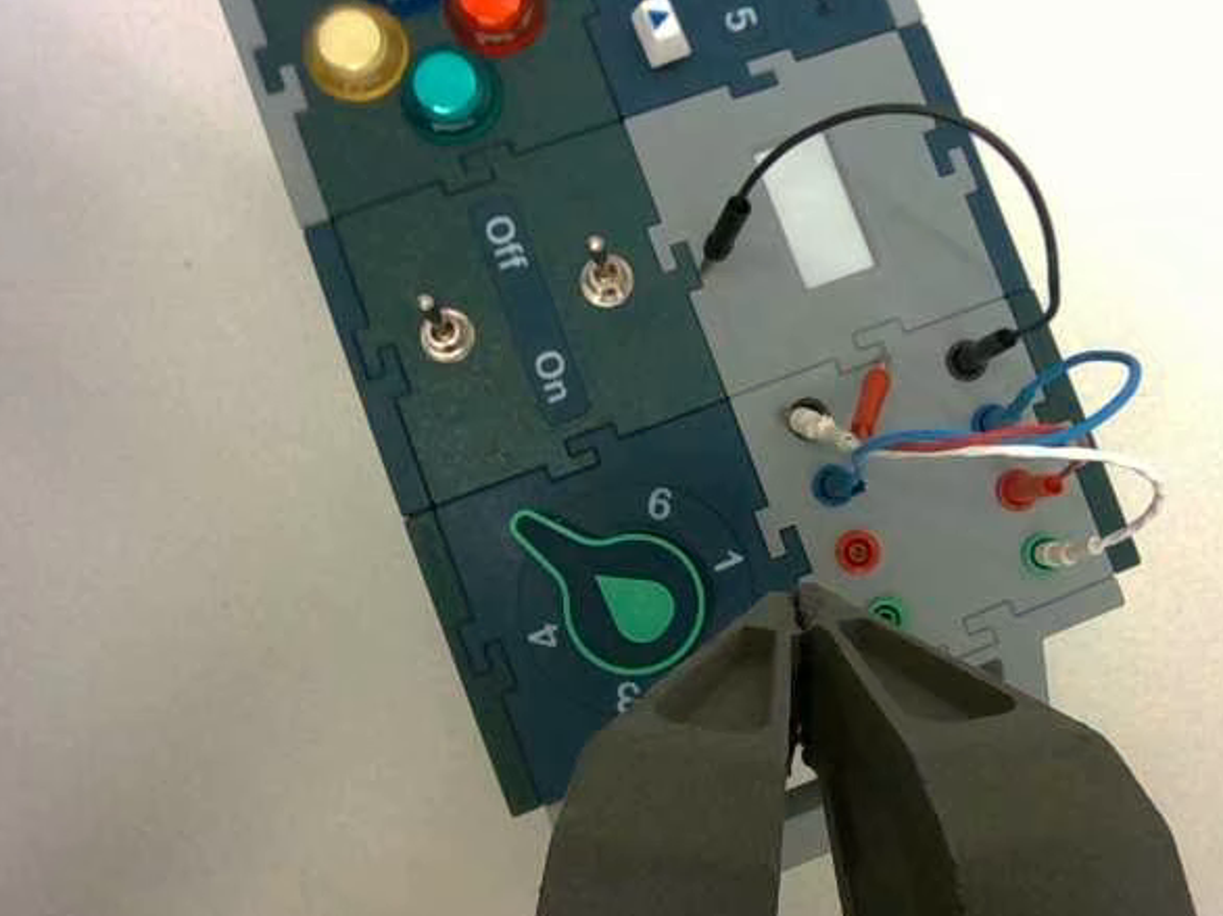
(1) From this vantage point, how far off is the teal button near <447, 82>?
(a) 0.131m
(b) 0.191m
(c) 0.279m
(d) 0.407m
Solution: c
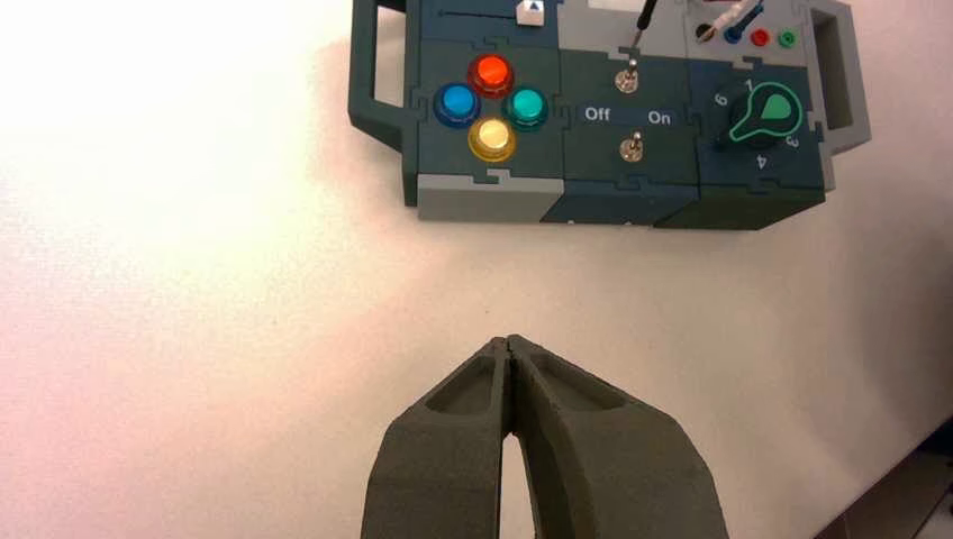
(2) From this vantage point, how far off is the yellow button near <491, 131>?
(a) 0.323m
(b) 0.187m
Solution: a
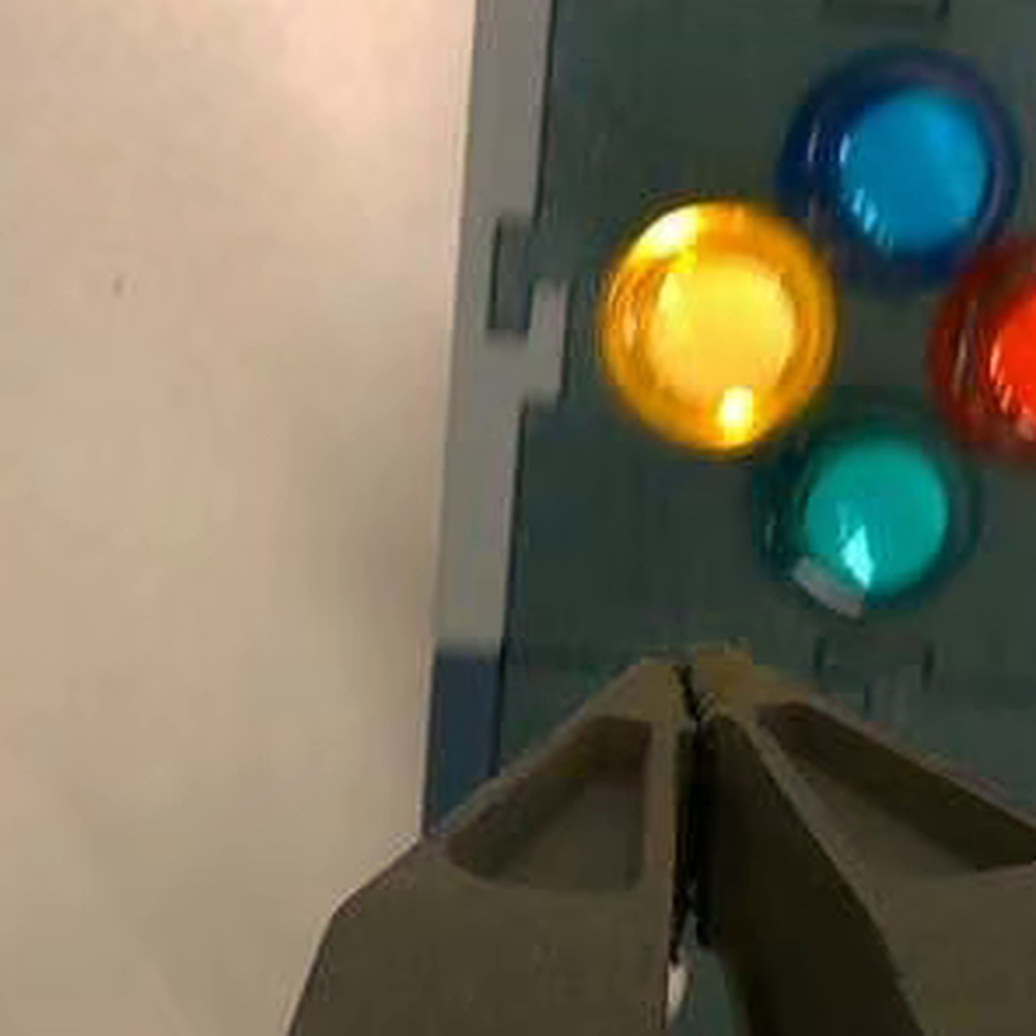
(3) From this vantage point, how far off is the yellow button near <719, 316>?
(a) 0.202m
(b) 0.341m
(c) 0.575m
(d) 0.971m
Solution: a
